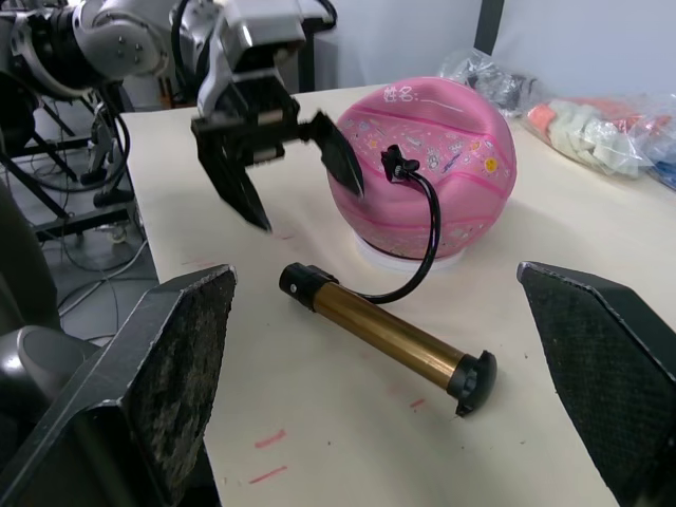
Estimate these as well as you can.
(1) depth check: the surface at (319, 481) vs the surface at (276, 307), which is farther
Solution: The surface at (276, 307)
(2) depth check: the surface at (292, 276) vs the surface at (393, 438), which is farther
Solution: The surface at (292, 276)
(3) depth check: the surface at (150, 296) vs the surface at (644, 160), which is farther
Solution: The surface at (644, 160)
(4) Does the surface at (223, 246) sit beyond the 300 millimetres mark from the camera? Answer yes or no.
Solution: Yes
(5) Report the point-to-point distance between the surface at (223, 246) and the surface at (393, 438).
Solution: 249 millimetres
